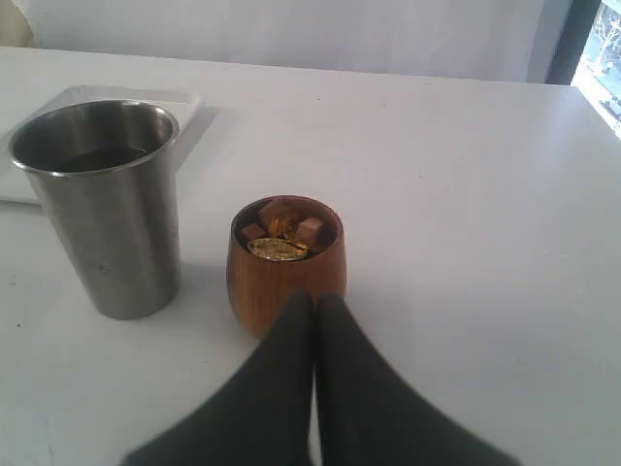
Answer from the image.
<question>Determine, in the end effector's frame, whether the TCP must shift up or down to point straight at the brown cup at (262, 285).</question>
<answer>Down.</answer>
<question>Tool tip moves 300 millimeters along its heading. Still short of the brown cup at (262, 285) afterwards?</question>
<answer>No.</answer>
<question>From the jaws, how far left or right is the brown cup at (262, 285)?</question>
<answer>Left by 27 millimeters.</answer>
